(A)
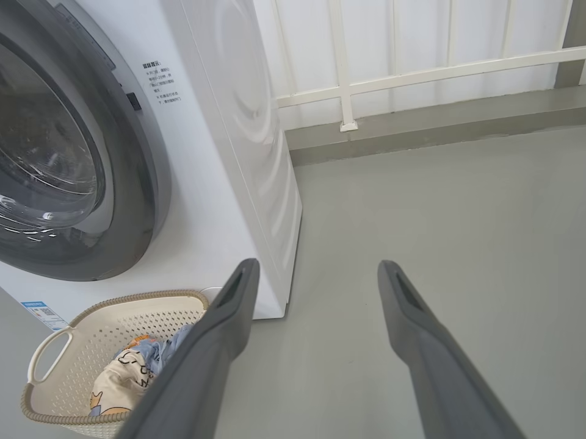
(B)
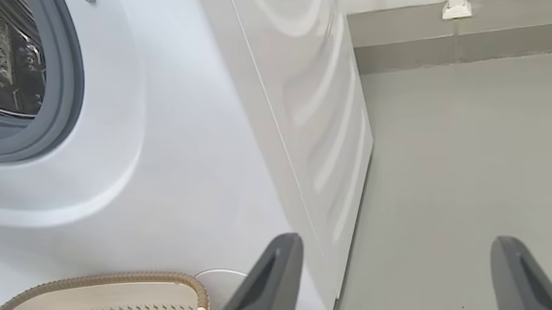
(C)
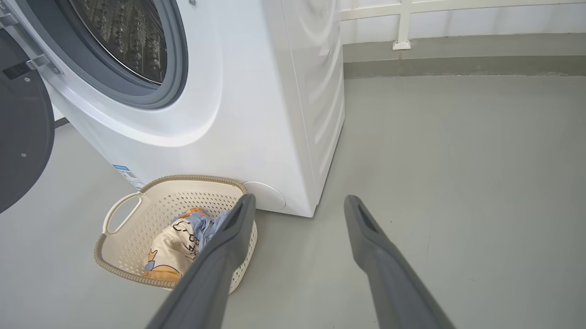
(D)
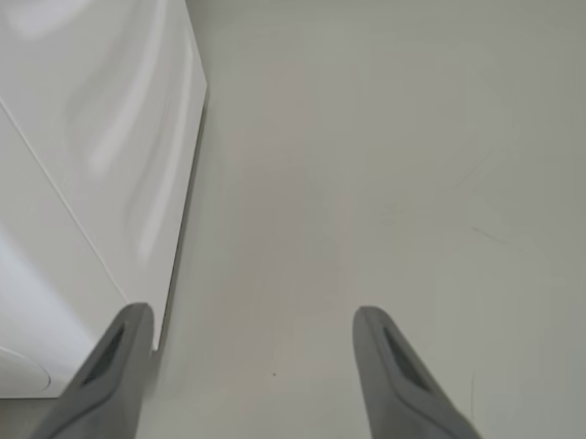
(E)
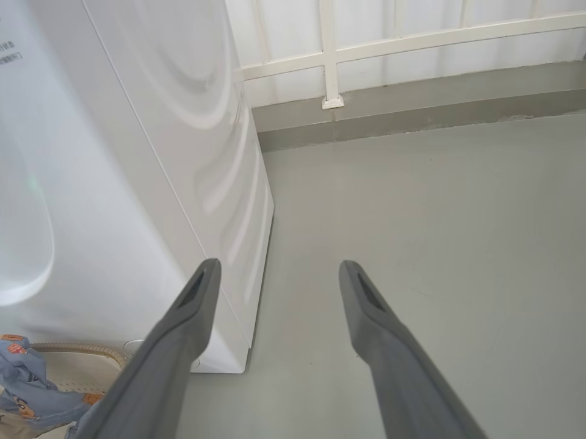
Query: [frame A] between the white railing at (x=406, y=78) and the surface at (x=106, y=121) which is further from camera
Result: The white railing at (x=406, y=78) is deeper.
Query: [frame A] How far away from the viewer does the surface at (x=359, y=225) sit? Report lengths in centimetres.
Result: Somewhere near 81 centimetres.
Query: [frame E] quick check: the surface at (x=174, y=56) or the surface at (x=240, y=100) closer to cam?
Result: Looks like the surface at (x=174, y=56).
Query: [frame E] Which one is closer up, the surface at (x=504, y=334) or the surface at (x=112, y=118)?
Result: That's the surface at (x=112, y=118).
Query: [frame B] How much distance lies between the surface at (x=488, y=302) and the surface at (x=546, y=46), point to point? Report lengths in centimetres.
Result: ~69 centimetres
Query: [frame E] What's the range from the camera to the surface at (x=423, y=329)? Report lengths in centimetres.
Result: It's roughly 46 centimetres from the lens.
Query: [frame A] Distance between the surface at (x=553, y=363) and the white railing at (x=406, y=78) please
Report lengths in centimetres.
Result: Just about 98 centimetres.
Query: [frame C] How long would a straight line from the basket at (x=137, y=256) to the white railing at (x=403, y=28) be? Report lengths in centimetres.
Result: It comes to 114 centimetres.
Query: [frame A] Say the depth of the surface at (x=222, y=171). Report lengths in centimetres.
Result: Depth: 41 centimetres.
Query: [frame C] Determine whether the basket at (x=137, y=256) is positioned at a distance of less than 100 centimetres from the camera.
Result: yes
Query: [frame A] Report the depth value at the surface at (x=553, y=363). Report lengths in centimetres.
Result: Maybe 43 centimetres.
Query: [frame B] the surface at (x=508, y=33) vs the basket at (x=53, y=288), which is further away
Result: The surface at (x=508, y=33), by depth.
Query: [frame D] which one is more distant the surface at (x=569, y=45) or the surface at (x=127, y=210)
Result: the surface at (x=569, y=45)
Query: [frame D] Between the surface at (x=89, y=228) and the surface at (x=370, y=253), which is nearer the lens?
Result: The surface at (x=89, y=228).
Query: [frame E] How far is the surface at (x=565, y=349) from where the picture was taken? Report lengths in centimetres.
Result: Somewhere near 41 centimetres.
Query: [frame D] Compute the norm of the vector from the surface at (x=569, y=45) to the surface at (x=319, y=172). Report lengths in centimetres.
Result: Roughly 32 centimetres in a straight line.
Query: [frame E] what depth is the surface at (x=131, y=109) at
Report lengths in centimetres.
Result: About 22 centimetres from the camera.
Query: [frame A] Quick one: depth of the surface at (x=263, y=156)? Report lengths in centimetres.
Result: About 58 centimetres from the camera.
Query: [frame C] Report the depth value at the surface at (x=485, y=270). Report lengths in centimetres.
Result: It's 37 centimetres away.
